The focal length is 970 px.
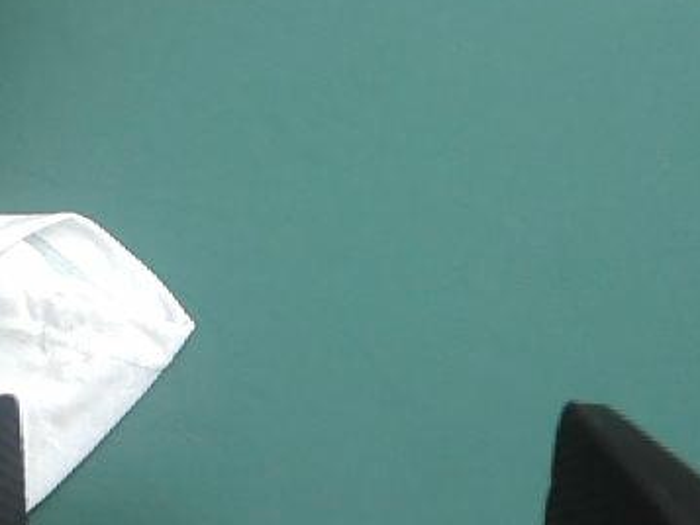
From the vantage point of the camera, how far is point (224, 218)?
1.338 feet

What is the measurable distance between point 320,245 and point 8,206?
13.1cm

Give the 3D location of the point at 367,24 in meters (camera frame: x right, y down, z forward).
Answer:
(0.008, -0.112, 0.452)

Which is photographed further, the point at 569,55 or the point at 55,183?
the point at 569,55

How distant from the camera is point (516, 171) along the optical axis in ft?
1.488

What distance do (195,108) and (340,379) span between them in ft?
0.434

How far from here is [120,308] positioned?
382 millimetres

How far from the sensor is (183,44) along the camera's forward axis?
0.424 metres

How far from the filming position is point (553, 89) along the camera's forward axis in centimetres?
47.1

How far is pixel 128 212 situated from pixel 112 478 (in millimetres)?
107

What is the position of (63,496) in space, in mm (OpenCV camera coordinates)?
(-107, 88, 362)

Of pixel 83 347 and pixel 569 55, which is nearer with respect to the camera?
pixel 83 347

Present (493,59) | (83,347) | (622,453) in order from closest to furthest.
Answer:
(622,453) < (83,347) < (493,59)

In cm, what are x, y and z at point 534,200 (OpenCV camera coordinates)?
(8.4, -2.9, 45.2)

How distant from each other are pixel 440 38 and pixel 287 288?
14.7 centimetres

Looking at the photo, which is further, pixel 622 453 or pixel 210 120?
pixel 210 120

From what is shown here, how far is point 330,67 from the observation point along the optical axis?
441 millimetres

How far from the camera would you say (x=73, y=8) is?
41.3cm

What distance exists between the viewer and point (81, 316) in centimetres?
37.5

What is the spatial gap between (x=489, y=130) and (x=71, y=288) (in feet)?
0.672

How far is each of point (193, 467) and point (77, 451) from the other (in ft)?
0.147

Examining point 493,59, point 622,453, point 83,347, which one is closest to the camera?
point 622,453

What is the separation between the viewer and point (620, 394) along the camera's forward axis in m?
0.438
